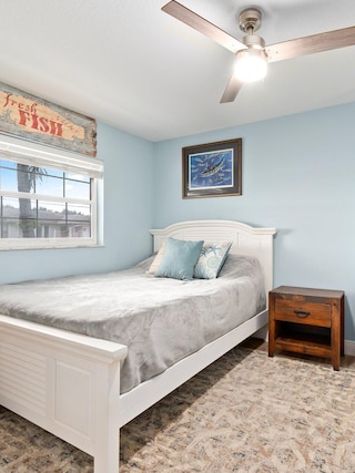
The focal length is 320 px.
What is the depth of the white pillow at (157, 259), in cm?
325.0
